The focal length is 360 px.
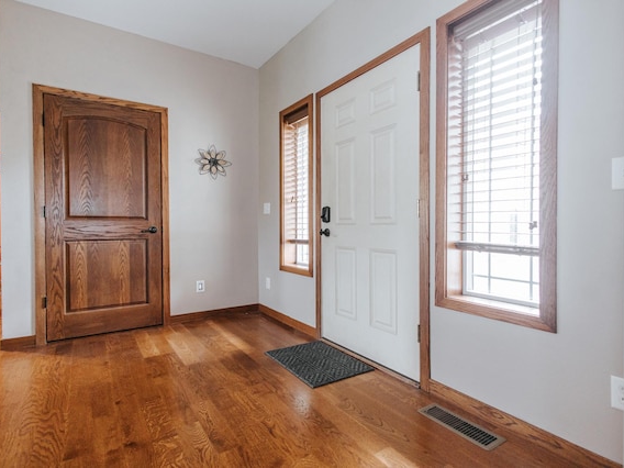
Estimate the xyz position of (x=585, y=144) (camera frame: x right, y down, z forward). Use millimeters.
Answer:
(1037, -341, 1383)

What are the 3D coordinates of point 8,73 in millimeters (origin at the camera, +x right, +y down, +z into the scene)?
(-2305, -1221, 2661)

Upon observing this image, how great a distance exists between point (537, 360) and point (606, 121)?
3.19 ft

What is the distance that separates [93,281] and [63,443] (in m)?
1.79

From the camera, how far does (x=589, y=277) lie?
1.38 m

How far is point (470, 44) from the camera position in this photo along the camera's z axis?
1.86m

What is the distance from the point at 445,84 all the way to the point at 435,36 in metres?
0.28

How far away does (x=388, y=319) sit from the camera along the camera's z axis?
2.28 metres

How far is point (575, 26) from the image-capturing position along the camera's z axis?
1.40 m

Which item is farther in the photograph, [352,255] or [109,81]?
[109,81]

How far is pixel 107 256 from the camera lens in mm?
3082

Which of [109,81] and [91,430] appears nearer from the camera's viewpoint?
[91,430]

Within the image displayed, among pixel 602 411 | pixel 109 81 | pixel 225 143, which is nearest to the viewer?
pixel 602 411

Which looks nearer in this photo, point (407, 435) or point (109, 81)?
point (407, 435)

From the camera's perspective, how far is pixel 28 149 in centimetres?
273

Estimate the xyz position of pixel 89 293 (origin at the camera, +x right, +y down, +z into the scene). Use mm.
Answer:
(-1898, 510, 3006)

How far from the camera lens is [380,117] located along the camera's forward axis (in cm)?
231

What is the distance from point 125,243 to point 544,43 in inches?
127

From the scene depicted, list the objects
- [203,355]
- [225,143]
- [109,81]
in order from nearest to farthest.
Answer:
[203,355], [109,81], [225,143]

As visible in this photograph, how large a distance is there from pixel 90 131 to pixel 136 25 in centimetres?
100

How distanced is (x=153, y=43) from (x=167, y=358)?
110 inches

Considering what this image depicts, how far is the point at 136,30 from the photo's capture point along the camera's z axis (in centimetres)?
311

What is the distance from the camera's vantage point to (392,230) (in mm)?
2240
